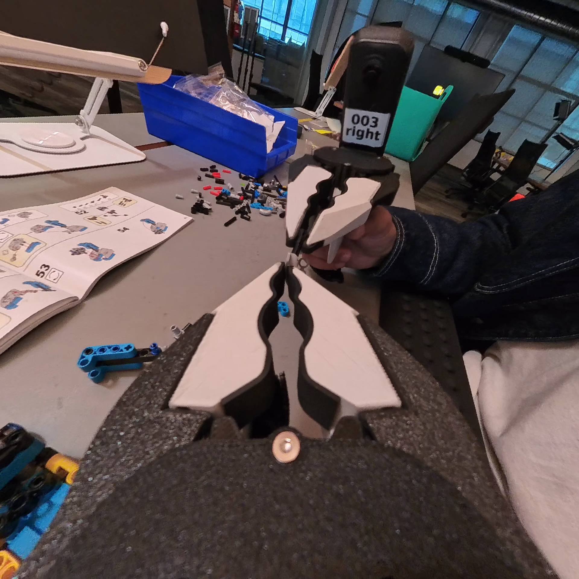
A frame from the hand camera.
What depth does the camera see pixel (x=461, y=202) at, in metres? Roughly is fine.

3.91 m, roughly.

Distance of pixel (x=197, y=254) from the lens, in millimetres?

Roughly 301 mm from the viewpoint.

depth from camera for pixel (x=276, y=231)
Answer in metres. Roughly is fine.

Maybe 0.39 m.

